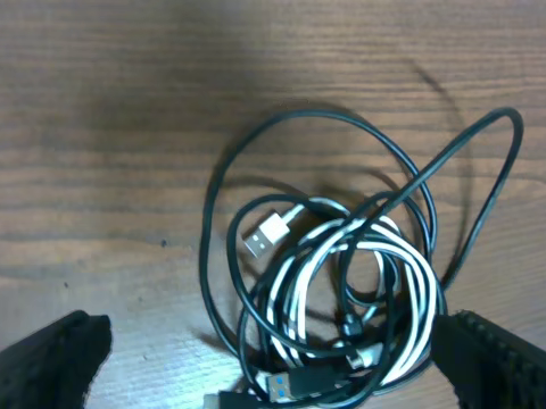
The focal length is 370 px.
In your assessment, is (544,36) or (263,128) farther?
(544,36)

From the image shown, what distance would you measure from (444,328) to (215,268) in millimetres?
139

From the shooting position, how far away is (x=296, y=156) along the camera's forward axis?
22.7 cm

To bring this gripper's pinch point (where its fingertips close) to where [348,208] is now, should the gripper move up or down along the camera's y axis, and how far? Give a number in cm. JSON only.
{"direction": "up", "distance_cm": 3.1}

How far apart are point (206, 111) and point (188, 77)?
2.2cm

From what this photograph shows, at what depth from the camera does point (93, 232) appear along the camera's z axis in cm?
19.7

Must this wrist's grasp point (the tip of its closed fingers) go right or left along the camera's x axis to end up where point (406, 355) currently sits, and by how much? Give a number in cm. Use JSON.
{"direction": "right", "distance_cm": 7.7}

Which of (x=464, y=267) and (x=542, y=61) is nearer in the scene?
(x=464, y=267)

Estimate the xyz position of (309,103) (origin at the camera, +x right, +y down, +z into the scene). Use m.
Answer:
(0.023, -0.063, 0.232)

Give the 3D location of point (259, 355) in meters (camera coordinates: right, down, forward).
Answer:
(-0.008, 0.087, 0.212)

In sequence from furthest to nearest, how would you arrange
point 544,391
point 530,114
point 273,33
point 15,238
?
point 530,114 → point 273,33 → point 15,238 → point 544,391

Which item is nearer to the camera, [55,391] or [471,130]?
[55,391]

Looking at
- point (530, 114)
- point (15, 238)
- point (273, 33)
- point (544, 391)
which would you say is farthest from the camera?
point (530, 114)

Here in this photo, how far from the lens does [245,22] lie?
226mm

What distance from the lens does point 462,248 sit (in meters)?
0.250

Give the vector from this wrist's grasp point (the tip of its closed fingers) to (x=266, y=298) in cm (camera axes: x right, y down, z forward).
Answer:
(-0.3, 1.9, 11.5)

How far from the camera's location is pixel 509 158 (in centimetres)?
26.2

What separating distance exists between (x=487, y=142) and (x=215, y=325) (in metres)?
0.223

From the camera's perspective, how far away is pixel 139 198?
0.670 feet

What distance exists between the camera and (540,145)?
10.72 inches

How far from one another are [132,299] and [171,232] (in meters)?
0.041

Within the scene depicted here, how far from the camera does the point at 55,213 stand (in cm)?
19.4

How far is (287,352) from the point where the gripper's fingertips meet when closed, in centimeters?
12.1

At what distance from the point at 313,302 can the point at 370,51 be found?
0.168 metres

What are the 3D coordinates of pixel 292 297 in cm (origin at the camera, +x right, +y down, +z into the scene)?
(1.1, 5.1, 20.4)

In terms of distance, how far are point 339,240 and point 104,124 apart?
145mm

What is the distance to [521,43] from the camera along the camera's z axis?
0.276m
